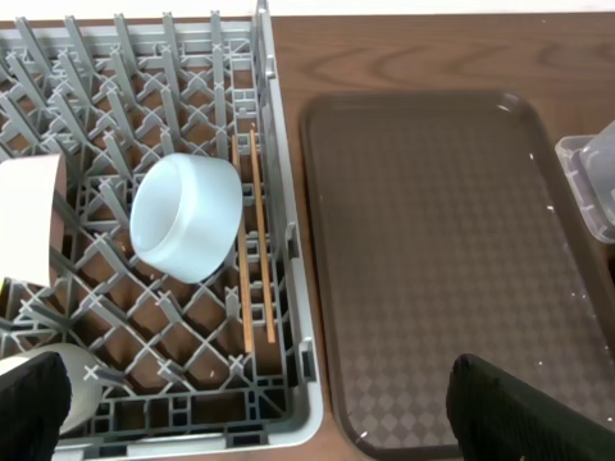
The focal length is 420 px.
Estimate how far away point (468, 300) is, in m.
0.427
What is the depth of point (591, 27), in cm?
59.6
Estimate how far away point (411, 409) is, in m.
0.384
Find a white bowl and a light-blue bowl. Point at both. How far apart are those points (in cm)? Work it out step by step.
White bowl: pixel (26, 218), depth ≈ 31.4 cm
Light-blue bowl: pixel (187, 217), depth ≈ 32.4 cm
Difference in the image plane ≈ 12.1 cm
Depth difference = 32.4 − 31.4 = 1.0 cm
Total distance = √(difference in the image plane² + depth difference²) = √(12.1² + 1.0²) = 12.1 cm
